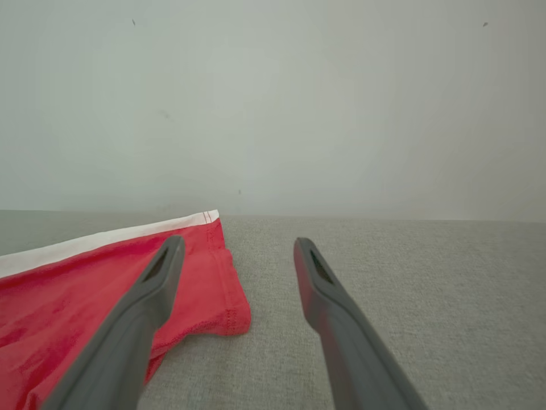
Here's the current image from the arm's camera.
camera distance pixel (427, 153) minus pixel (299, 375) (metres):
0.373
sensor-to-pixel (169, 132) distance (metres):
0.560
pixel (445, 302) → pixel (152, 232) length (metres):
0.264
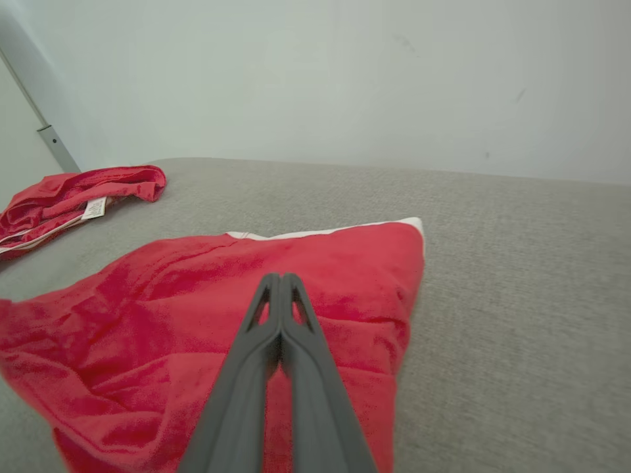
camera distance pixel (298, 160) minus pixel (86, 295) (metres):
0.549
sensor-to-pixel (457, 228) distance (metres):
0.236
pixel (457, 228) → pixel (95, 183) length (metres):
0.421
